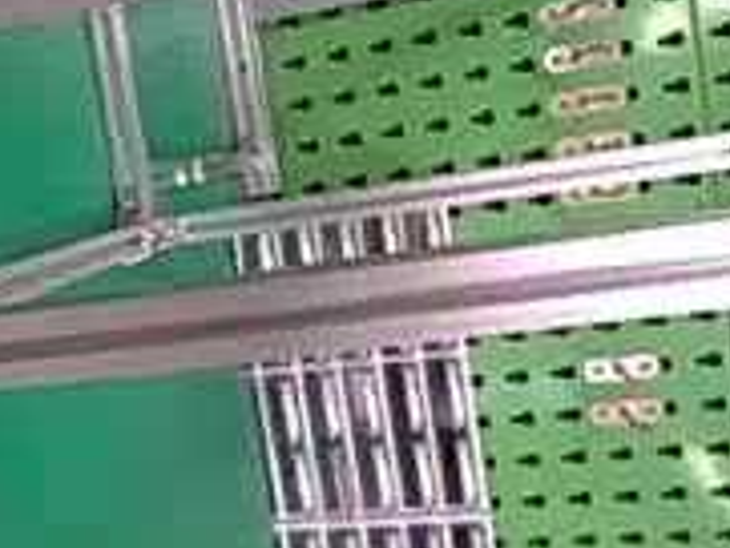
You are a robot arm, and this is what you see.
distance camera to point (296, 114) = 1023 mm
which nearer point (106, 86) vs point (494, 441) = point (106, 86)
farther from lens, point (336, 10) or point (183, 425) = point (336, 10)
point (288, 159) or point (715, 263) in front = point (715, 263)
